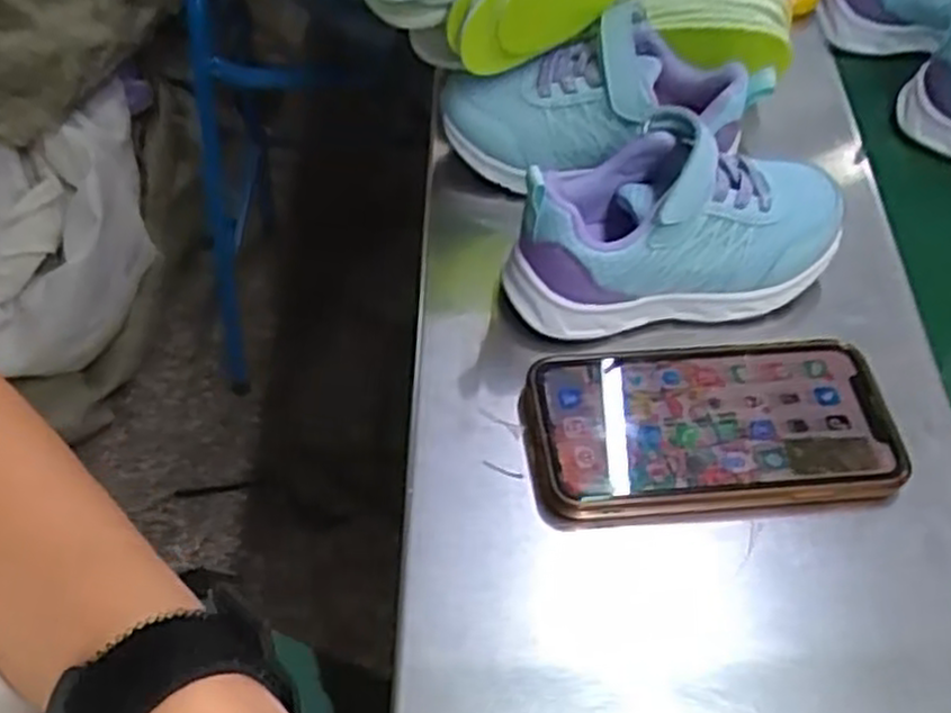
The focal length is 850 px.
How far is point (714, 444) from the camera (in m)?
0.358
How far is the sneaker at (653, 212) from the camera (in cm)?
38.5
